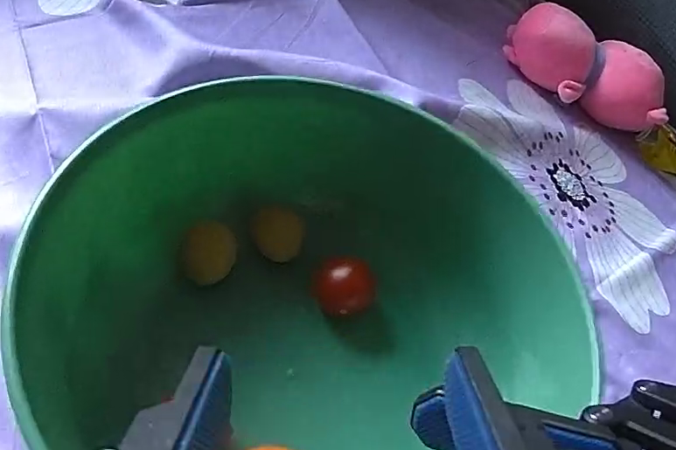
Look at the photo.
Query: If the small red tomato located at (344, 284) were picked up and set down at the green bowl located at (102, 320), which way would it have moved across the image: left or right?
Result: left
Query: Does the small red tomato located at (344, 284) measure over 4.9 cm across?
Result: No.
